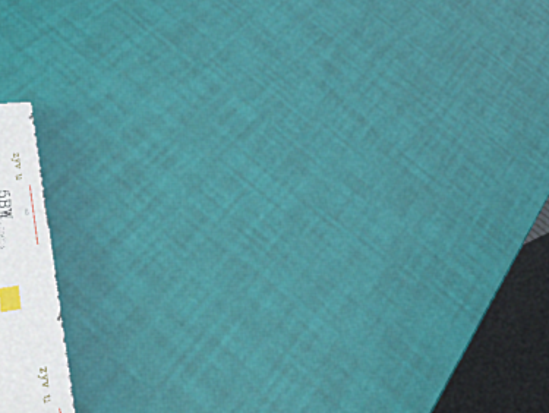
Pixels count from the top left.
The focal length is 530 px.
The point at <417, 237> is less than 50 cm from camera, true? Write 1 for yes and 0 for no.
1
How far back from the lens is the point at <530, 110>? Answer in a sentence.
In this image, the depth of the point at <530, 110> is roughly 37.5 cm.
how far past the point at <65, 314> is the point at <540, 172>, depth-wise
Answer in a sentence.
Compared with the point at <65, 314>, the point at <540, 172> is farther from the lens by 13.7 cm.
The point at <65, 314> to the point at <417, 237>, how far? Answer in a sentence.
The point at <65, 314> and the point at <417, 237> are 18.7 cm apart.
